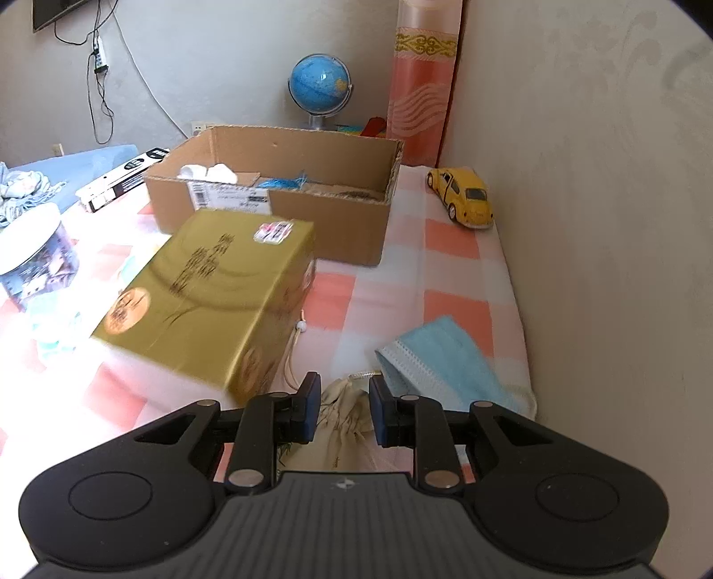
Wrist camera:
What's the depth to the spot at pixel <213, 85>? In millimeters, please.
Approximately 1037 mm.
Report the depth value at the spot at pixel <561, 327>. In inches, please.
Approximately 7.5 in.
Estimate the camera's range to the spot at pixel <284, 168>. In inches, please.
Approximately 14.1 in.
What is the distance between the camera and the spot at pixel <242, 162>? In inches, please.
Approximately 14.2 in.
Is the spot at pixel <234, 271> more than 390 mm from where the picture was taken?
Nope.
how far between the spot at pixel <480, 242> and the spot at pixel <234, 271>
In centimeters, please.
Approximately 24.8 cm.
